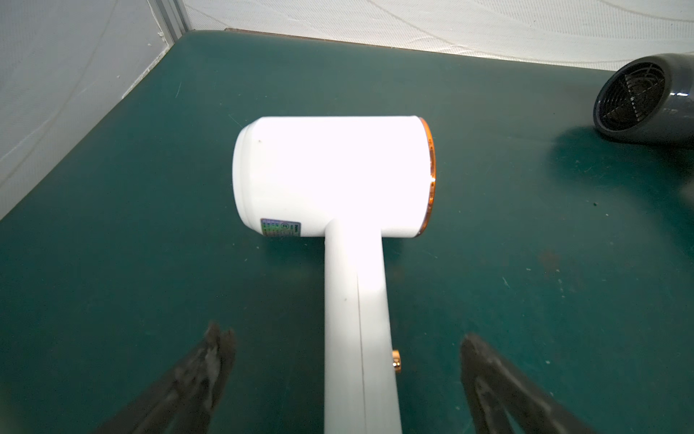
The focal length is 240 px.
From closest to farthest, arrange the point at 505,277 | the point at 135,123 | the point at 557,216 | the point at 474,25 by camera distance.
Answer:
the point at 505,277, the point at 557,216, the point at 135,123, the point at 474,25

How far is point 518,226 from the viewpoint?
0.628 ft

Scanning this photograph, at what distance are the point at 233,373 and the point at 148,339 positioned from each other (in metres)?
0.056

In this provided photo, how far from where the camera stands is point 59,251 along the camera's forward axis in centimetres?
16.7

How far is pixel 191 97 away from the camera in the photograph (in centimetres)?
27.4

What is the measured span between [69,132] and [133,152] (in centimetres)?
10.9

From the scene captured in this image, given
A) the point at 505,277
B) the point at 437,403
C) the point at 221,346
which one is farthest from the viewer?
the point at 505,277

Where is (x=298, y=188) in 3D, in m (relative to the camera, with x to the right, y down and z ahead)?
(-0.024, -0.011, 0.129)

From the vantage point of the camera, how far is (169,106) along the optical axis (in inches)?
10.40

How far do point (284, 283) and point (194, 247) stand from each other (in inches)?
2.72

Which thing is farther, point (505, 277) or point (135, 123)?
point (135, 123)

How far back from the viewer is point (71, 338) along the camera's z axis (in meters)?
0.140

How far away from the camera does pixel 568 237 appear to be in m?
0.187

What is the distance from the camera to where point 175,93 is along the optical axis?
0.911ft

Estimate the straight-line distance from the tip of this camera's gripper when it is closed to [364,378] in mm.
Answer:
15

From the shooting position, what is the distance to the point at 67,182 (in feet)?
0.656

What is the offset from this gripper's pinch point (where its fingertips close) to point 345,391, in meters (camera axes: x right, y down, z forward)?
(0.001, 0.017, 0.001)

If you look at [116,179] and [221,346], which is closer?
[221,346]

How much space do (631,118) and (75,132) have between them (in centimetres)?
57.0

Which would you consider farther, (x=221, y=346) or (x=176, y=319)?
(x=176, y=319)

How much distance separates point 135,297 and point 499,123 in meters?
0.350

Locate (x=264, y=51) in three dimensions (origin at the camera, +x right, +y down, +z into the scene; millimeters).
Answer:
(-110, -207, 342)

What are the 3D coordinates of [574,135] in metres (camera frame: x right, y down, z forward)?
(0.246, -0.074, 0.257)

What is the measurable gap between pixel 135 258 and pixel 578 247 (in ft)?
1.043

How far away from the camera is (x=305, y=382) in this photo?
0.128 meters

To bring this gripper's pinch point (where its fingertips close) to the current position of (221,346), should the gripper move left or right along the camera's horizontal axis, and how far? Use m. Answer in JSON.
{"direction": "left", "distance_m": 0.044}

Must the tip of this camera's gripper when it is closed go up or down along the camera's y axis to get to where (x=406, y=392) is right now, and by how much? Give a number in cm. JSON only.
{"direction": "down", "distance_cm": 4.1}
